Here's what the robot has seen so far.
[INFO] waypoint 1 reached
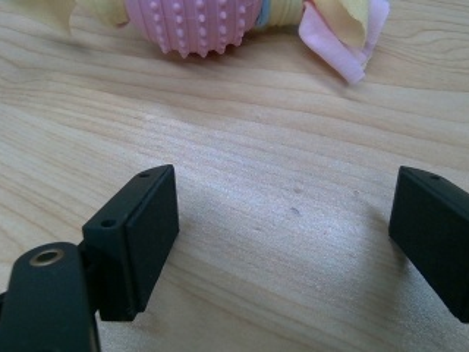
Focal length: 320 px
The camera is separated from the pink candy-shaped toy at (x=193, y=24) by 4.4 in.
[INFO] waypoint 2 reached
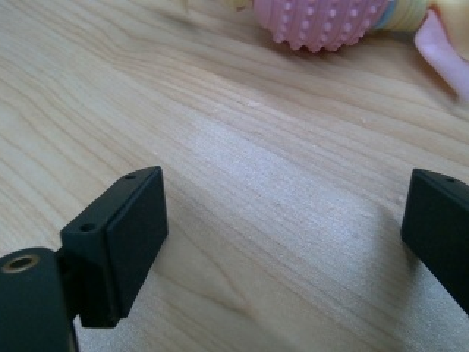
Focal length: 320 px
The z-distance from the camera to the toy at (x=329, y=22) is 4.3 in.
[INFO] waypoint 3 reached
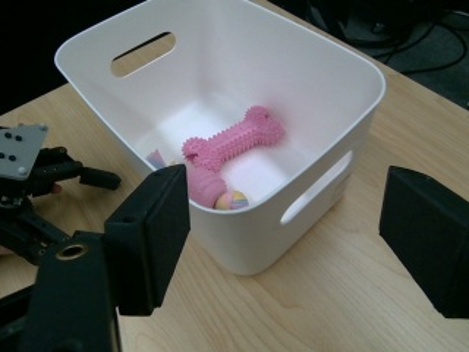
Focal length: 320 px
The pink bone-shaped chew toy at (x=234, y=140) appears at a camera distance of 14.4 in.
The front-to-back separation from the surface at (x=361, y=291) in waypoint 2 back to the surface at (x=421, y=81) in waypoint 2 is 1.4 in.
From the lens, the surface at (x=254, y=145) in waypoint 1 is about 4.7 in away.
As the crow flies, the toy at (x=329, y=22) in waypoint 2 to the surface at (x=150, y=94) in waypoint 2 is 2.9 in.
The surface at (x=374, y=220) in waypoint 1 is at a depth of 4.0 in.
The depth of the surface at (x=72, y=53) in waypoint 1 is 5.9 in.
